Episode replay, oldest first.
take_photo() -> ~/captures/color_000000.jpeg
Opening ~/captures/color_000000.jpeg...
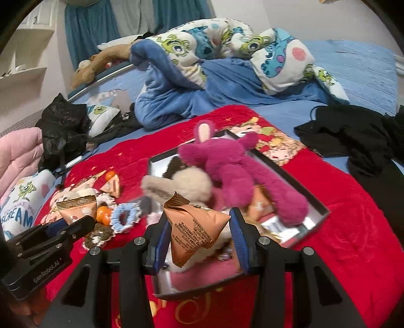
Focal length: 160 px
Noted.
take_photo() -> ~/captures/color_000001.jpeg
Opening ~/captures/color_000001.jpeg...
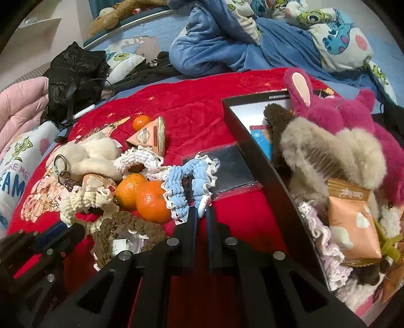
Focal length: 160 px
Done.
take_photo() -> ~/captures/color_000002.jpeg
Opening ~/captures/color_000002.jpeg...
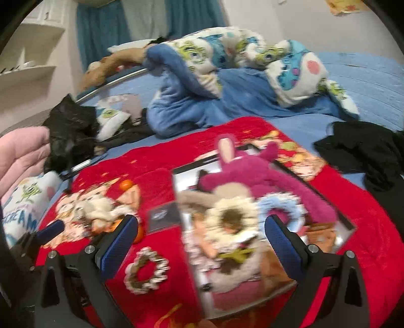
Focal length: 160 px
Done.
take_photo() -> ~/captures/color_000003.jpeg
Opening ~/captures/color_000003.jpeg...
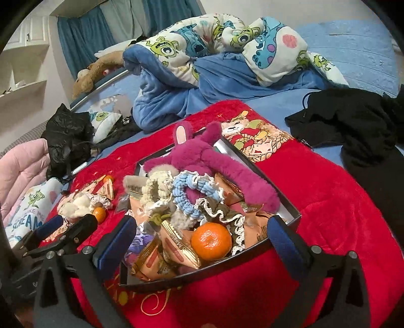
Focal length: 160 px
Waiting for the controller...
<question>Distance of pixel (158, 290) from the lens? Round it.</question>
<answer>6 inches</answer>
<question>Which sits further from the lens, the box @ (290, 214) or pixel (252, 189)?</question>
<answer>pixel (252, 189)</answer>
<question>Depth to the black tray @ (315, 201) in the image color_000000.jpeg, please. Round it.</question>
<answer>6 inches</answer>
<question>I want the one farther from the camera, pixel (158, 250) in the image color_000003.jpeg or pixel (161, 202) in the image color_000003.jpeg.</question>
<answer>pixel (161, 202) in the image color_000003.jpeg</answer>
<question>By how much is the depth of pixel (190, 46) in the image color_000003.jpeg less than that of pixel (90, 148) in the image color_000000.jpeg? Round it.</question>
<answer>5 inches</answer>
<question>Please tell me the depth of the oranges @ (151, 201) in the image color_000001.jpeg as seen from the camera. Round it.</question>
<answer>5 inches</answer>
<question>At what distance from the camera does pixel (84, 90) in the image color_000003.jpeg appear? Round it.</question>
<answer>35 inches</answer>
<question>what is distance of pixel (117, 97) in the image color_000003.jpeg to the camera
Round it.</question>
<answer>43 inches</answer>
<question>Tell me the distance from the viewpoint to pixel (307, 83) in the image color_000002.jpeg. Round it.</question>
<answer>21 inches</answer>
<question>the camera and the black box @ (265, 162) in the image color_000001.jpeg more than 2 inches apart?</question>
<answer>yes</answer>
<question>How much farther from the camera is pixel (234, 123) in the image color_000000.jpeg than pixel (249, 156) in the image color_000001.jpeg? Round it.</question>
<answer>14 inches</answer>
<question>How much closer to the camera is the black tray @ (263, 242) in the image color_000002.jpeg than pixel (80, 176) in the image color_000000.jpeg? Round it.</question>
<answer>14 inches</answer>
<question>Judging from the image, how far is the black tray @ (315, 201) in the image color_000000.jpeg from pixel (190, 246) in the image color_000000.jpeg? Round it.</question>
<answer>6 inches</answer>
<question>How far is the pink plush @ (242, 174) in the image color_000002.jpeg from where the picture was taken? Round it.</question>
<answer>9 inches</answer>
